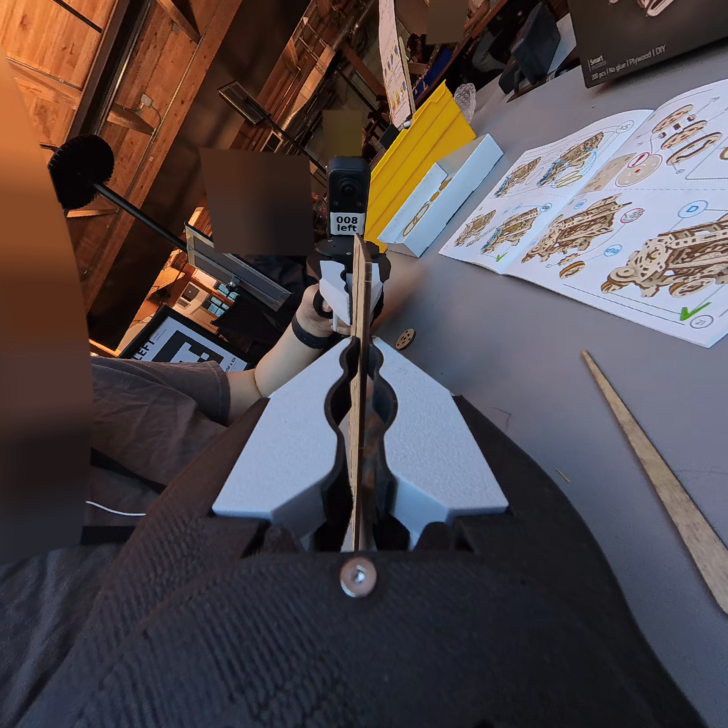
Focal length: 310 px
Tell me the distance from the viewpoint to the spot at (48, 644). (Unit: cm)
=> 20.7 cm.
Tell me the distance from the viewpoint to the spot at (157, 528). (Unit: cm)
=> 6.1 cm.
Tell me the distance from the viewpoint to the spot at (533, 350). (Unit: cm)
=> 18.2 cm.
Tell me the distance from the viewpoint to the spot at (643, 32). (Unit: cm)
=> 22.2 cm.
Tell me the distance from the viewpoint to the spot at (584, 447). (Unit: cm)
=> 13.1 cm.
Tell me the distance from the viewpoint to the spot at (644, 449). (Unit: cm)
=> 11.2 cm.
